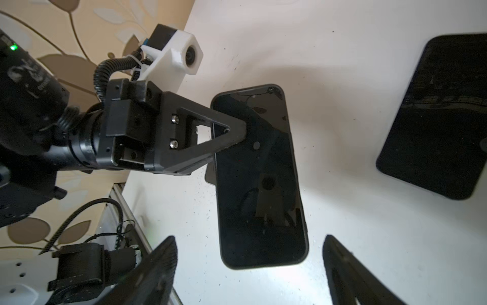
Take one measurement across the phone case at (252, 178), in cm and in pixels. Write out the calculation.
True size ≈ 7.3 cm
Endpoints: (215, 185), (297, 171)
Size in pixels = sqrt((297 - 215)^2 + (185 - 171)^2) = 83 px
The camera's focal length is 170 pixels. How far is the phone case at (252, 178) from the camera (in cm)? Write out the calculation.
Distance from the camera = focal length * true size / size in pixels = 170 * 7.3 / 83 = 15.0 cm
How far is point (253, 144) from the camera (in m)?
0.157
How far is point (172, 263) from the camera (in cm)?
9.0
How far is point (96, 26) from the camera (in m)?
0.469
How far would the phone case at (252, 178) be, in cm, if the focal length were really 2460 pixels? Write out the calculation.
Distance from the camera = focal length * true size / size in pixels = 2460 * 7.3 / 83 = 216.4 cm
